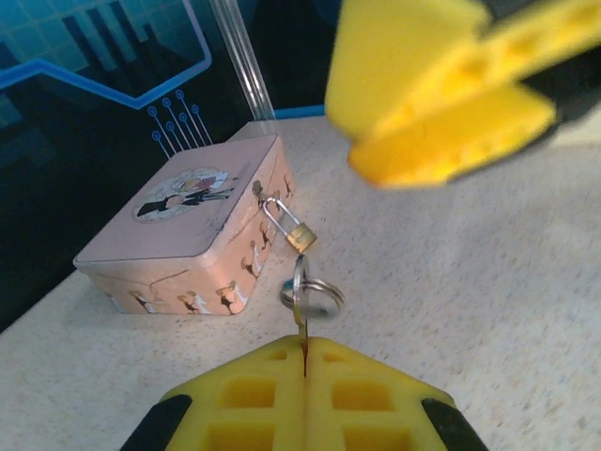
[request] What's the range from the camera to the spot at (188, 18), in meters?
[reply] 0.701 meters.
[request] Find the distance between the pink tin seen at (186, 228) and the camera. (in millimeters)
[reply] 370 millimeters.
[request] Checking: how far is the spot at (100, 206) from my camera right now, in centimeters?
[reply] 59.2 centimeters.
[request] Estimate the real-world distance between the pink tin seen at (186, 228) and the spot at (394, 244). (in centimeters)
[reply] 21.7 centimeters.
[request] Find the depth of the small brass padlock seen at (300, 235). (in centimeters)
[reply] 41.9 centimeters.
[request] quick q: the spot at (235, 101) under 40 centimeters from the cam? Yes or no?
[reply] No.
